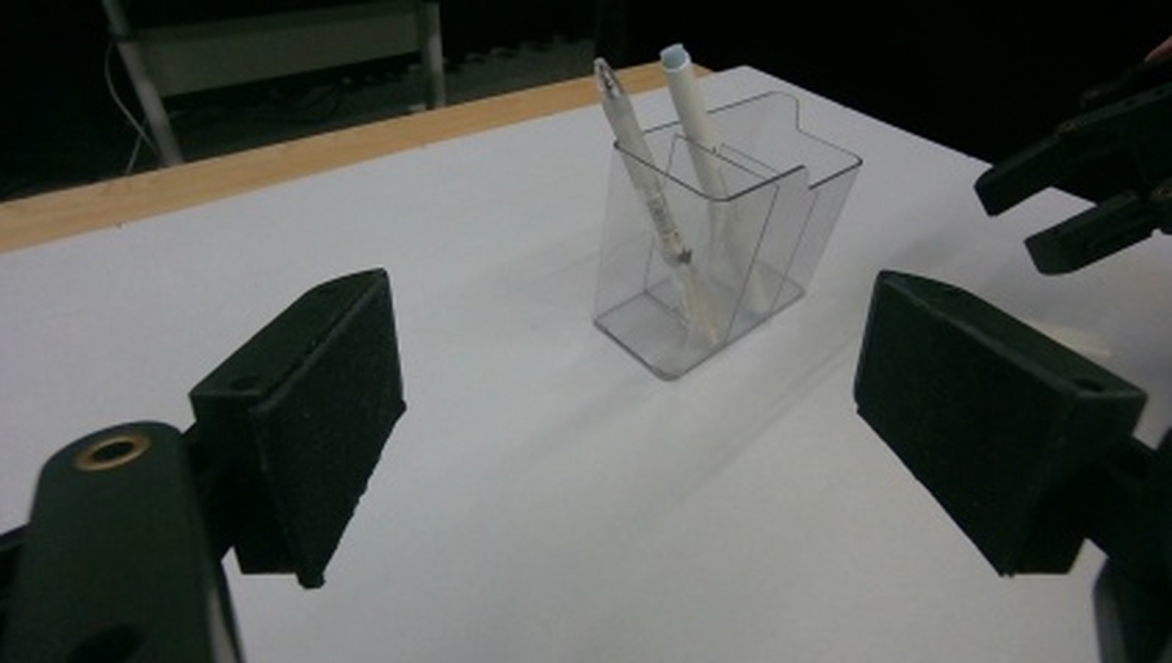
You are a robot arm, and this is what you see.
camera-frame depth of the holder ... 0.276m
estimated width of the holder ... 0.150m
